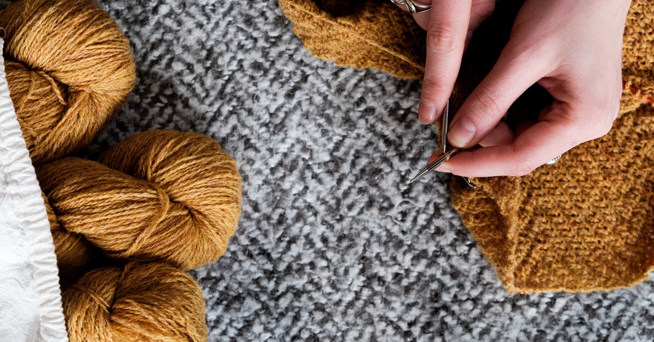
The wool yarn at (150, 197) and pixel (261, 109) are 9.4cm apart.
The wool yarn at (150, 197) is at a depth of 40.4cm.
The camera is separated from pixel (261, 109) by 47.1cm.
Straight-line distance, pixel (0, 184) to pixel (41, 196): 1.8cm.
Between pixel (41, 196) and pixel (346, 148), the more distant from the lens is pixel (346, 148).
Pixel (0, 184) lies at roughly 38.6cm from the camera.
